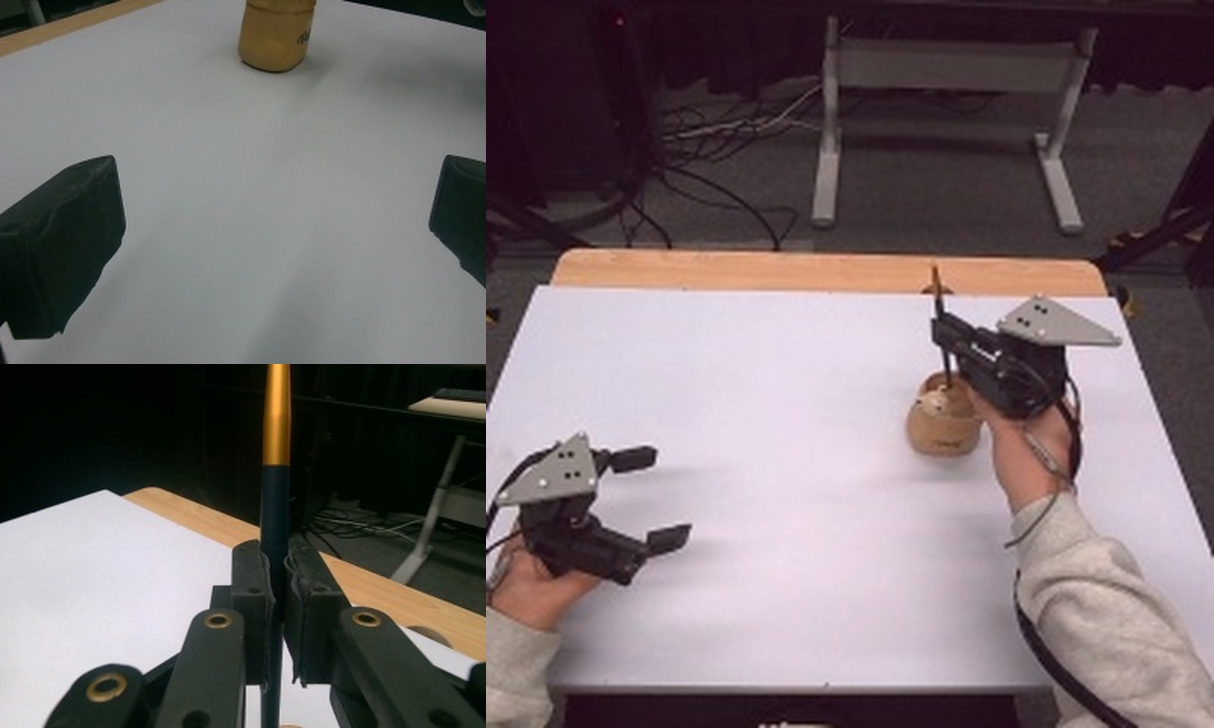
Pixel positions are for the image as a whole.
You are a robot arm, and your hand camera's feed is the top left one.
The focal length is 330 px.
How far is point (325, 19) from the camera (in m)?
0.488
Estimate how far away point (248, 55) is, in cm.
33.8
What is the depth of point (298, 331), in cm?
15.5
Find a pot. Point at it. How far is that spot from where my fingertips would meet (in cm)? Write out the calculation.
Where the fingertips would meet: at (283, 201), depth ≈ 11.2 cm
Pot: at (275, 35), depth ≈ 31.7 cm
Ahead = object depth - fingertip depth = 31.7 - 11.2 = 20.5 cm
Right of the fingertips ≈ 1.2 cm
Down from the fingertips ≈ -14.8 cm
Total distance = √(ahead² + right² + down²) = √(20.5² + 1.2² + (-14.8)²) = 25.3 cm
